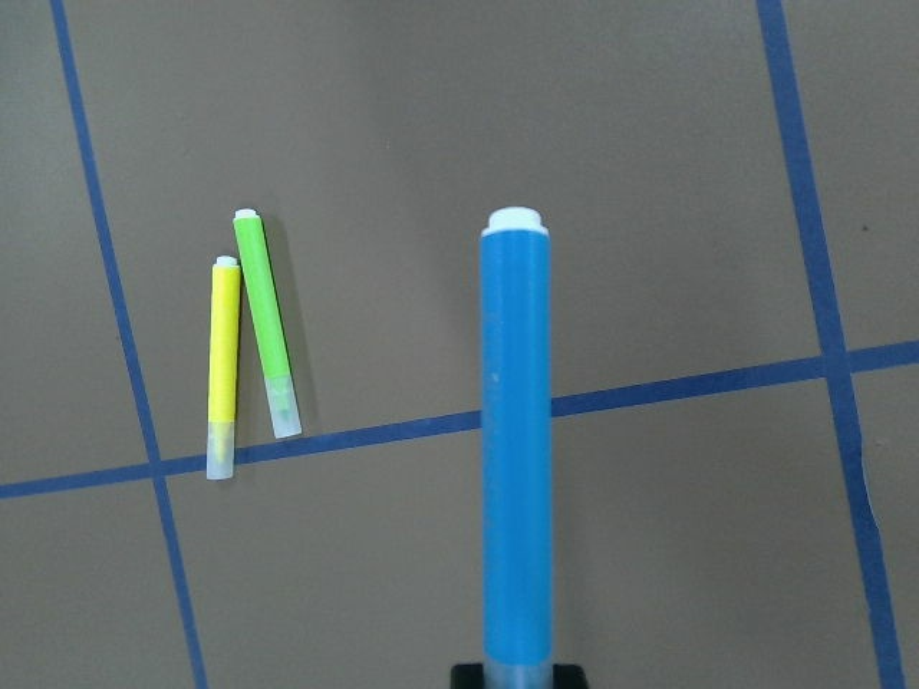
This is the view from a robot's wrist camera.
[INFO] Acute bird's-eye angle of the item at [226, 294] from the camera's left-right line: 85 degrees
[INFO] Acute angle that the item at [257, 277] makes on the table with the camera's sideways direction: 79 degrees
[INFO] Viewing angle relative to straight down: 19 degrees
